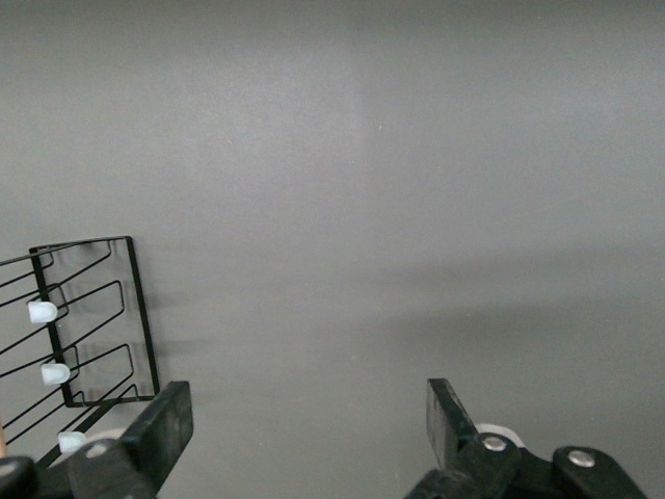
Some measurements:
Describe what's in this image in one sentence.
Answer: A black wire rack with white plastic pieces sits at the left on a plain grey surface, with two dark gripper fingers coming in from the bottom edge.
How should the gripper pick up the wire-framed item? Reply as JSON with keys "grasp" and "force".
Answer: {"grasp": "pinch a sturdy outer bar of the frame", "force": "light to moderate, so the thin wires don't bend"}
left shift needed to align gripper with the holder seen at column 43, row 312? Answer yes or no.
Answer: Yes.
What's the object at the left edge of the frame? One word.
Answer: Rack
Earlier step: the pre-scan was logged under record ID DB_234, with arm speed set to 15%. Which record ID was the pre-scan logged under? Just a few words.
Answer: Record ID DB_234
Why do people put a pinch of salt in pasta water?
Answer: It seasons the pasta as it cooks.
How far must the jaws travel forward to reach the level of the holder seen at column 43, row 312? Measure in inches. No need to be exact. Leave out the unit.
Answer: 8
